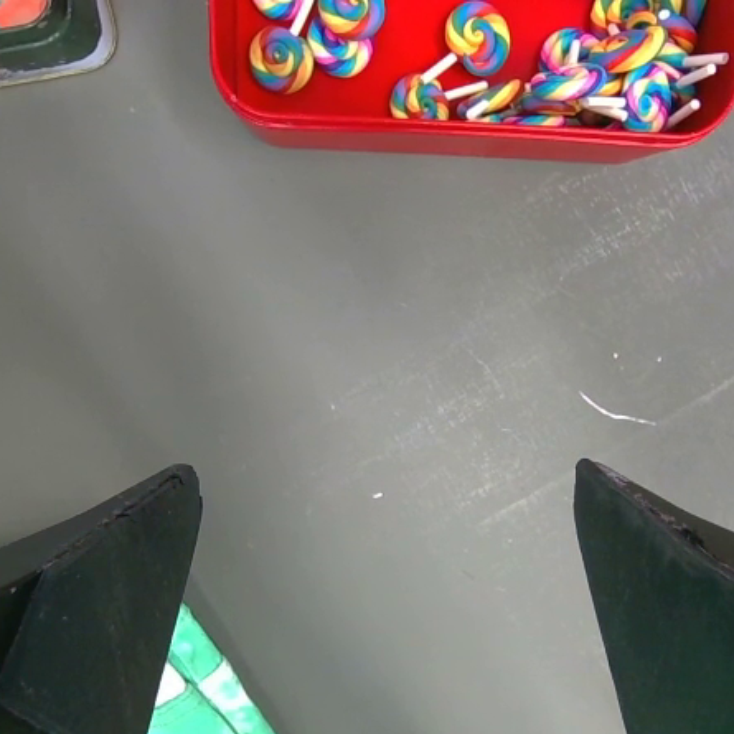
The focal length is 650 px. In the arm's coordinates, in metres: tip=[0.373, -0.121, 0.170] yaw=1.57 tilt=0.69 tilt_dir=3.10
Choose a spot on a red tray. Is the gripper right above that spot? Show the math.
Red tray: pixel (355, 119)
Where the gripper would land: (375, 377)
Gap right in the image ≈ -0.007 m
Gap up in the image ≈ 0.099 m
Image right, in the arm's axes = (cos(yaw), sin(yaw)) = (cos(1.57), sin(1.57)) = (0.001, 1.000)
Image up, in the arm's axes = (-sin(yaw), cos(yaw)) = (-1.000, 0.001)
Move = gap right · image right + gap up · image up = -0.007 · (0.001, 1.000) + 0.099 · (-1.000, 0.001) = (-0.099, -0.007) m
New position = tip + move = (0.373, -0.121) + (-0.099, -0.007) = (0.274, -0.128) m
Length of the move = √((-0.099)² + (-0.007)²) = 0.099 m
Lined up (within 0.02 m)? 0.099 ≥ 0.02, so no
